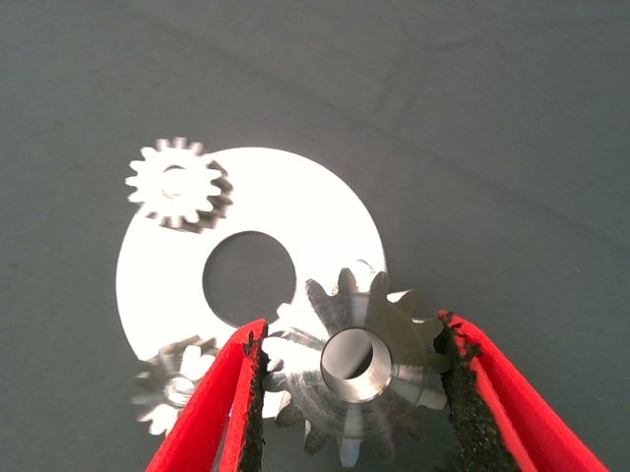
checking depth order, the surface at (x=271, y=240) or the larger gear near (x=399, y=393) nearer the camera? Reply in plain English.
It looks like the larger gear near (x=399, y=393) is nearer.
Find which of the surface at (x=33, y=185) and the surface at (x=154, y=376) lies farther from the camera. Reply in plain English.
The surface at (x=33, y=185) is farther.
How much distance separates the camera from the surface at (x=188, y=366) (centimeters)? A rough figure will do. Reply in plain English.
Close to 17 cm.
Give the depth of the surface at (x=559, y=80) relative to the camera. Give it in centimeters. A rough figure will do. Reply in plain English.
21 cm from the camera.
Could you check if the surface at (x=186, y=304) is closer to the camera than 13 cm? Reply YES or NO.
NO
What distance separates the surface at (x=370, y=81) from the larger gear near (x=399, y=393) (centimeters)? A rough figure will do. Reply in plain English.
About 18 cm apart.
